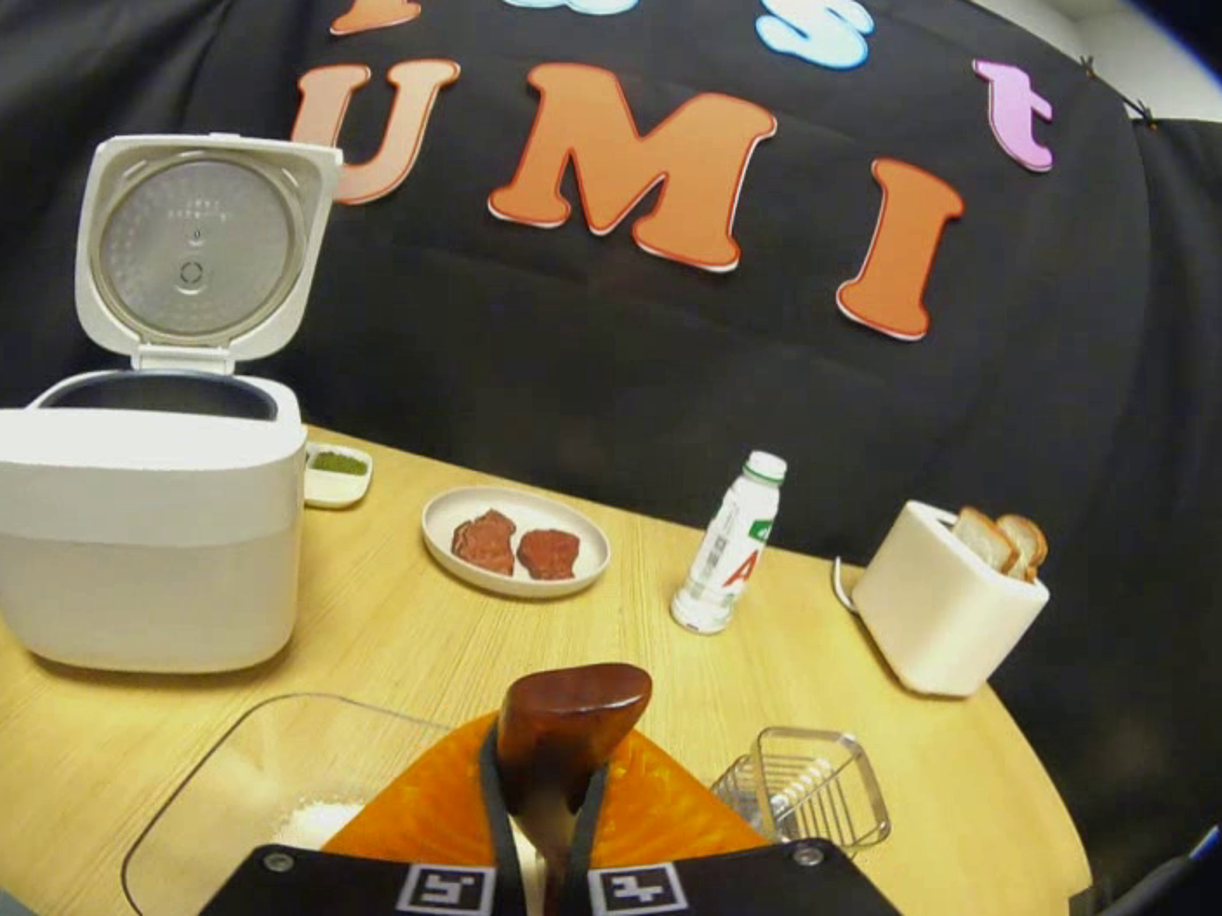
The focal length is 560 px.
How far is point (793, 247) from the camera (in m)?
0.62
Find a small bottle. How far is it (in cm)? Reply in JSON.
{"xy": [736, 537], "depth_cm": 45.6}
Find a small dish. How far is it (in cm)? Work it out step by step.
Pixel: (543, 515)
Edge pixels: (422, 529), (610, 556)
Size in pixels = sqrt((610 - 422)^2 + (556 - 529)^2) = 190 px
Physical size ≈ 20.1 cm
Depth = focal length * physical size / size in pixels = 560 * 20.1 / 190 = 59.2 cm
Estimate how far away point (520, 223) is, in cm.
68.5
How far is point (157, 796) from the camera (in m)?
0.20
